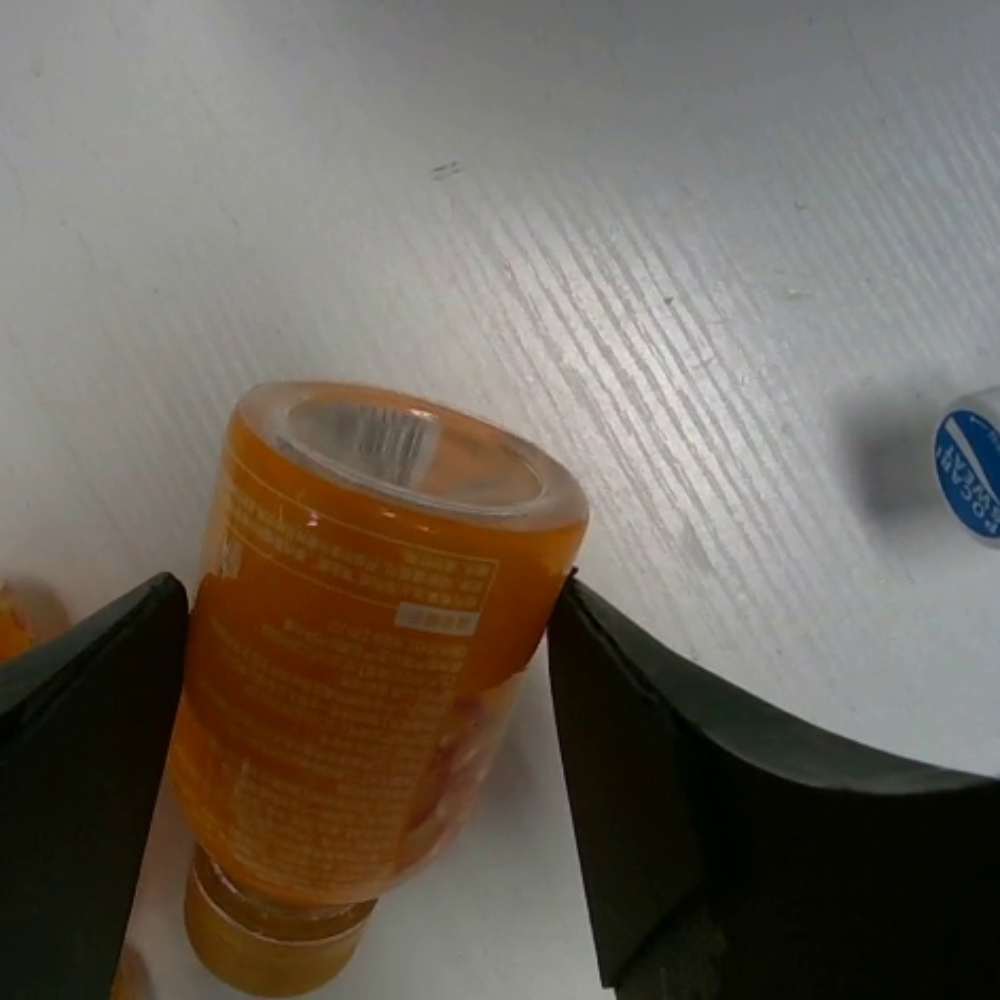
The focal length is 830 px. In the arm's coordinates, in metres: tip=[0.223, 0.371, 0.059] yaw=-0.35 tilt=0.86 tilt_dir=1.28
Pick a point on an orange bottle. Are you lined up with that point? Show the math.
Orange bottle: pixel (361, 683)
Where the gripper would land, going straight down: (367, 596)
Offset right in the image ≈ 0.002 m
Offset up in the image ≈ -0.009 m
Image right, in the arm's axes = (cos(yaw), sin(yaw)) = (cos(-0.35), sin(-0.35)) = (0.939, -0.343)
Image up, in the arm's axes = (-sin(yaw), cos(yaw)) = (0.343, 0.939)
Move = offset right × image right + offset up × image up = 0.002 × (0.939, -0.343) + (-0.009) × (0.343, 0.939) = (-0.001, -0.009) m
New position = tip + move = (0.223, 0.371) + (-0.001, -0.009) = (0.222, 0.362) m
Length of the move = √((-0.001)² + (-0.009)²) = 0.009 m
Lined up (within 0.02 m)? 0.009 < 0.02, so yes
